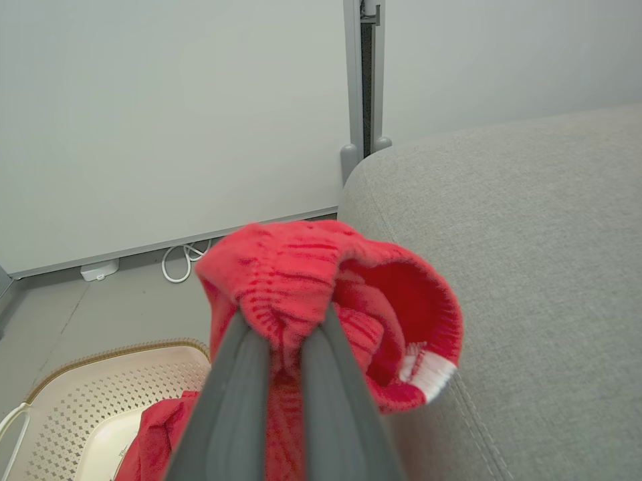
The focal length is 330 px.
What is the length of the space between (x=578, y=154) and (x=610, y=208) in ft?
0.339

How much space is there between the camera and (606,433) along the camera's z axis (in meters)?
0.177

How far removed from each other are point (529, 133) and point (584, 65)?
47.9 cm

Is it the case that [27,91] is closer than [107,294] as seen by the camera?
Yes

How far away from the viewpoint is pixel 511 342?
224 millimetres

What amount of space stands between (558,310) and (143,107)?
27.55 inches

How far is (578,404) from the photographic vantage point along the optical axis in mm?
190

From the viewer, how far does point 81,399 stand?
0.480m

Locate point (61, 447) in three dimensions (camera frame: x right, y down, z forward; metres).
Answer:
(-0.397, 0.321, 0.447)

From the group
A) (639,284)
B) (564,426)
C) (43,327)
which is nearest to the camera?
(564,426)

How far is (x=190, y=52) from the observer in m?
0.565

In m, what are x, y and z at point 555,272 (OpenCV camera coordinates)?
(0.171, 0.023, 0.253)

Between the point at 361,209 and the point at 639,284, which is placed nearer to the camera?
the point at 639,284

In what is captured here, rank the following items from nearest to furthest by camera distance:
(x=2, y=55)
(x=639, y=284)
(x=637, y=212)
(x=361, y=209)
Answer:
(x=639, y=284) < (x=637, y=212) < (x=361, y=209) < (x=2, y=55)

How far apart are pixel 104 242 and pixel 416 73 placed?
32.20 inches

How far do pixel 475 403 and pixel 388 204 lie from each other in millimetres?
223

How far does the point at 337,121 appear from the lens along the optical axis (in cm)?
70.7

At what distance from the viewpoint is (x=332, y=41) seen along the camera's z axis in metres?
0.609

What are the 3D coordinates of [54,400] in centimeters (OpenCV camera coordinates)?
(-40.4, 24.5, 44.5)

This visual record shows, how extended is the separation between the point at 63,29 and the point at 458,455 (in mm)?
777

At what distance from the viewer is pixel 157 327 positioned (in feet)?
2.269

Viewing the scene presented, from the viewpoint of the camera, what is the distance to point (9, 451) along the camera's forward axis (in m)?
0.487

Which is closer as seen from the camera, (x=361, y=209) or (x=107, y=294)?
(x=361, y=209)
